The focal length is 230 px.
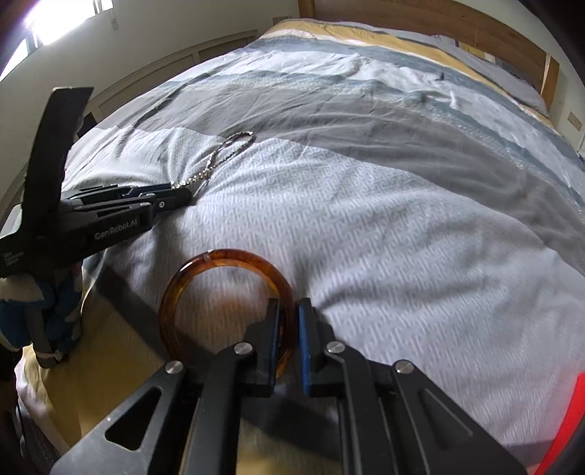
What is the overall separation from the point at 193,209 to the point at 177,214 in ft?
0.049

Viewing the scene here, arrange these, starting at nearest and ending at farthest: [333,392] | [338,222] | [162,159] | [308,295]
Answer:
[333,392] → [308,295] → [338,222] → [162,159]

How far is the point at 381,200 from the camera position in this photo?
0.147 meters

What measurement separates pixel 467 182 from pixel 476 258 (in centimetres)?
8.5

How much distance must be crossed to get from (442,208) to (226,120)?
0.250 m

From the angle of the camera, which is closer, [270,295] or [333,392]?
[333,392]

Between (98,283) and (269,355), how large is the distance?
0.164 metres

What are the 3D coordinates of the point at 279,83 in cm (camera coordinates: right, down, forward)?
(-1.7, -27.4, 30.7)

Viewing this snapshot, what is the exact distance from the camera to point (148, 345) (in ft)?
0.362

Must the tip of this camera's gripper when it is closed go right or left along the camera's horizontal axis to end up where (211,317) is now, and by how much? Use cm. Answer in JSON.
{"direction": "left", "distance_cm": 4.5}

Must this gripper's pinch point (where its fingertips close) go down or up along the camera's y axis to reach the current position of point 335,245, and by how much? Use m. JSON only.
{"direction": "up", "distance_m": 0.037}

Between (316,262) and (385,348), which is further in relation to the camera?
(316,262)

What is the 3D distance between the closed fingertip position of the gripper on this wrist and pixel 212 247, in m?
0.063

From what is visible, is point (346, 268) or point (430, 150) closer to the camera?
point (346, 268)

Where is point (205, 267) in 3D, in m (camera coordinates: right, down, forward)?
(-0.046, 0.012, 0.116)

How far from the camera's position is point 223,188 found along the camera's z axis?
169 mm

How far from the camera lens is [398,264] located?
120 mm

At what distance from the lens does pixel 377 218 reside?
5.46 inches

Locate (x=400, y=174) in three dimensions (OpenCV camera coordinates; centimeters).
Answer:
(9.0, -5.9, 16.0)

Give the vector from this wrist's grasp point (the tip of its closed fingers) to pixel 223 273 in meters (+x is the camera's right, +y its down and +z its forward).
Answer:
(-0.041, -0.020, 0.001)

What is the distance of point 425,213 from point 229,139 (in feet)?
0.654

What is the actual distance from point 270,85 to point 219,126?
153 millimetres

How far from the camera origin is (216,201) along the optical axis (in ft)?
0.531

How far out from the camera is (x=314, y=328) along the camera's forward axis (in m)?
0.088

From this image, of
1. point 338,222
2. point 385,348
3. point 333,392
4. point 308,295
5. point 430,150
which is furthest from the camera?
point 430,150

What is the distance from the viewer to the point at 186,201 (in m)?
0.169

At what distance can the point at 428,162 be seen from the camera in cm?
16.8
